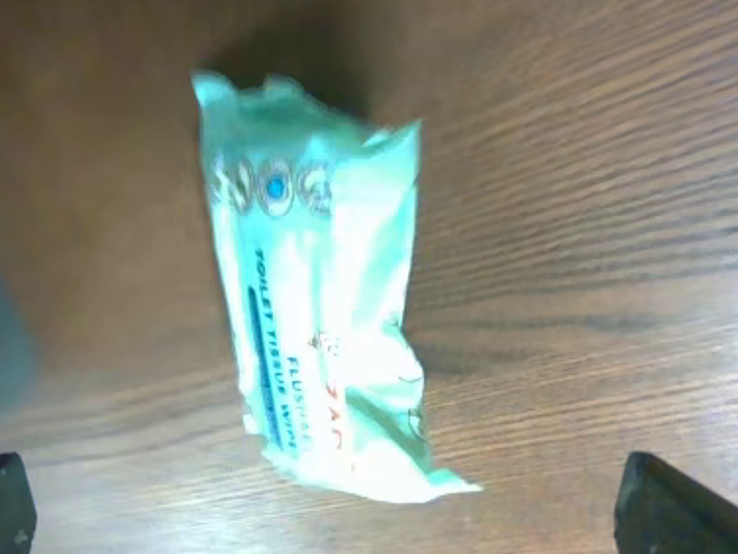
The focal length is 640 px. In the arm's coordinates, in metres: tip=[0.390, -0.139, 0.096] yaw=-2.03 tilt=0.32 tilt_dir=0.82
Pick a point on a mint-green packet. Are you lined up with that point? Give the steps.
Mint-green packet: pixel (311, 173)
Going straight down, the gripper lands at: (439, 261)
Error right in the picture ≈ -0.025 m
Error up in the picture ≈ 0.033 m
Picture right, in the arm's axes = (cos(yaw), sin(yaw)) = (cos(-2.03), sin(-2.03)) = (-0.443, -0.896)
Picture up, in the arm's axes = (-sin(yaw), cos(yaw)) = (0.896, -0.443)
Move = error right × picture right + error up × picture up = -0.025 × (-0.443, -0.896) + 0.033 × (0.896, -0.443) = (0.041, 0.008) m
Target = tip + move = (0.390, -0.139) + (0.041, 0.008) = (0.431, -0.131) m
Distance to move = √(0.041² + 0.008²) = 0.042 m
Lined up (within 0.02 m)? 0.042 ≥ 0.02, so no
